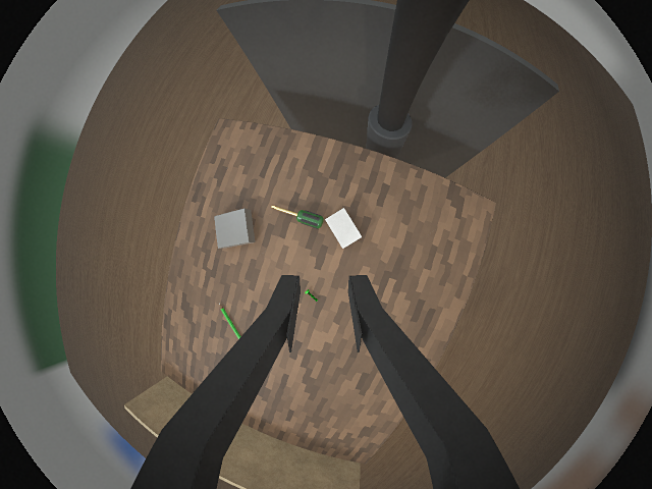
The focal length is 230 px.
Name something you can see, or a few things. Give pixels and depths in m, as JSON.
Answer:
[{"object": "pencil", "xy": [229, 321], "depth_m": 0.451}, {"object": "screwdriver", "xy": [305, 217], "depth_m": 0.410}, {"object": "box", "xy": [234, 228], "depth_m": 0.422}, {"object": "block", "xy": [343, 228], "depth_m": 0.391}]

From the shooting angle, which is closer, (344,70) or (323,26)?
(323,26)

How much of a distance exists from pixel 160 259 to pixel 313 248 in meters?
1.610

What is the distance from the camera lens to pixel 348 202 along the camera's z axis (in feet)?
1.391

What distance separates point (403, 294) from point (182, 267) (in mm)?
505

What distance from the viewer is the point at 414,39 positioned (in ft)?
0.450

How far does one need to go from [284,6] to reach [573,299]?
2.413 metres

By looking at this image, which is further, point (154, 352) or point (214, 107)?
point (154, 352)

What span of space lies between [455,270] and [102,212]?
2937mm

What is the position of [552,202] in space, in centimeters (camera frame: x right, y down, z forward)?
(167.7, -31.3, 105.1)

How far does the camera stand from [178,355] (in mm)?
484

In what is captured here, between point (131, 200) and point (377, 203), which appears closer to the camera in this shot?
point (377, 203)

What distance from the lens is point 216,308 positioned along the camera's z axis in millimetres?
463

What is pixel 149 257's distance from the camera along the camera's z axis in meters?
1.448

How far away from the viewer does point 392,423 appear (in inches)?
16.25

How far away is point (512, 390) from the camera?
1086 millimetres

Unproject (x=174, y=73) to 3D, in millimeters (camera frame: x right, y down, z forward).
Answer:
(-1518, -1712, 1445)

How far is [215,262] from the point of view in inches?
18.17
